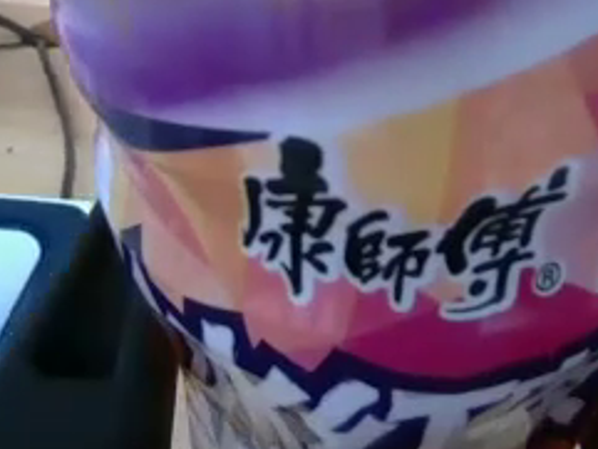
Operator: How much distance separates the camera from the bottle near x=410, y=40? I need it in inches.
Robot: about 2.3 inches
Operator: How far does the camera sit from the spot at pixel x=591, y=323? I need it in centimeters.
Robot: about 7.8 centimeters
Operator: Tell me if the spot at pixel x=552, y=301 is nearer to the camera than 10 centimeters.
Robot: yep
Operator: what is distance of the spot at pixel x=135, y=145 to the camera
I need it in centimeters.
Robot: about 7.1 centimeters
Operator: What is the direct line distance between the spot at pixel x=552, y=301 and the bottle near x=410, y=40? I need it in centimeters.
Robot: about 3.0 centimeters
